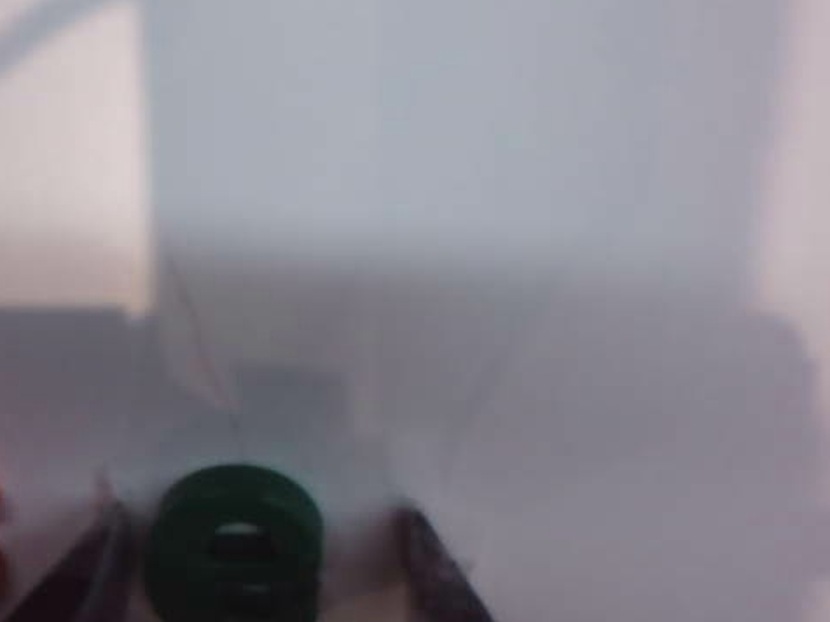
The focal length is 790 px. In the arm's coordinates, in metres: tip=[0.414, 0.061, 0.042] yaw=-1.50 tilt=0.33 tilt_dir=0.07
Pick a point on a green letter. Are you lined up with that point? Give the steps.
Green letter: pixel (233, 544)
Where the gripper would land: (263, 519)
Gap right in the picture ≈ -0.004 m
Gap up in the picture ≈ -0.005 m
Picture right, in the arm's axes = (cos(yaw), sin(yaw)) = (cos(-1.50), sin(-1.50)) = (0.071, -0.997)
Picture up, in the arm's axes = (-sin(yaw), cos(yaw)) = (0.997, 0.071)
Move = gap right * picture right + gap up * picture up = -0.004 * (0.071, -0.997) + (-0.005) * (0.997, 0.071) = (-0.005, 0.004) m
Target = tip + move = (0.414, 0.061) + (-0.005, 0.004) = (0.409, 0.065) m
Distance to move = sqrt((-0.005)^2 + 0.004^2) = 0.006 m
Lined up (within 0.02 m)? 0.006 < 0.02, so yes
